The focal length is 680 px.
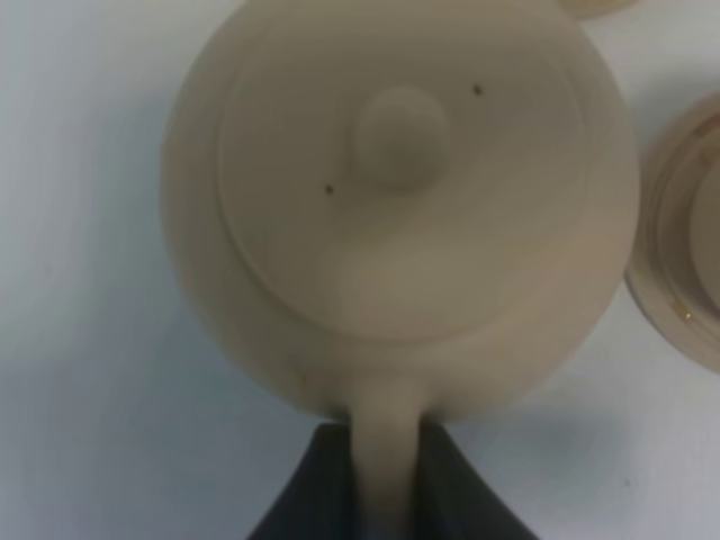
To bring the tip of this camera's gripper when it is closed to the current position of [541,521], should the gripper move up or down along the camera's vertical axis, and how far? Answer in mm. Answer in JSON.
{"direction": "down", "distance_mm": 32}

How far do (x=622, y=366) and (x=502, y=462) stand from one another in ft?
0.13

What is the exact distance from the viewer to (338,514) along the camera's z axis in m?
0.09

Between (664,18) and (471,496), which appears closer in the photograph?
(471,496)

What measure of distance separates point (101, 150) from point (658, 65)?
14.9 centimetres

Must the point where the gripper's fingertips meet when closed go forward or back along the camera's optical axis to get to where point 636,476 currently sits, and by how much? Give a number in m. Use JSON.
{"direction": "forward", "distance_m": 0.044}

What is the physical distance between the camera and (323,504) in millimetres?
91

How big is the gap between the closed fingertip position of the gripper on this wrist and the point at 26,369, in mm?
121

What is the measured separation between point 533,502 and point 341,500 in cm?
9.4

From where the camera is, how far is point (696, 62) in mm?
170

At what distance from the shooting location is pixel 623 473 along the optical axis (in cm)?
16.9

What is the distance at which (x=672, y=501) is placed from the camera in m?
0.17

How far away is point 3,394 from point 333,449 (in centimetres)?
13.1

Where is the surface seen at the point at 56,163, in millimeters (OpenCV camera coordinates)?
(-87, -31, 195)

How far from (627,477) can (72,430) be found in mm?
147

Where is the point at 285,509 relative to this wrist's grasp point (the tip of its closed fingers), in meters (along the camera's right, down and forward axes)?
(-0.014, 0.001, -0.034)

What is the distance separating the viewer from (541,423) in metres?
0.17

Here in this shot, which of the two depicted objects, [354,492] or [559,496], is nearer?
[354,492]

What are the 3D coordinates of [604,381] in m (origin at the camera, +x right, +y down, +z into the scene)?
(0.059, 0.027, 0.170)

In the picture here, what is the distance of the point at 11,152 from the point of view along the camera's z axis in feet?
0.65

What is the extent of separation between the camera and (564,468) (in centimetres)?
17.1

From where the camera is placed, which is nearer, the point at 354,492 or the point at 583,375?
the point at 354,492

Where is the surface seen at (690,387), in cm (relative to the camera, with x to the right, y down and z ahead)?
(7.9, 2.7, 16.7)

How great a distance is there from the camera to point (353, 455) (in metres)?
0.11
